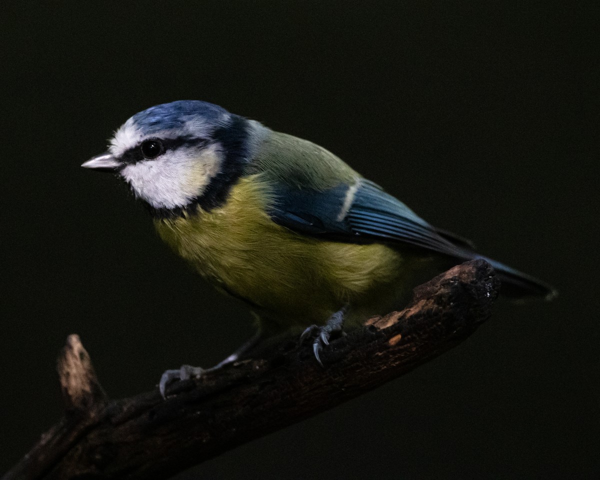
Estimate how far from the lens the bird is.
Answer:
22.2 cm
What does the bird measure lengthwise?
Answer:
10.5 cm
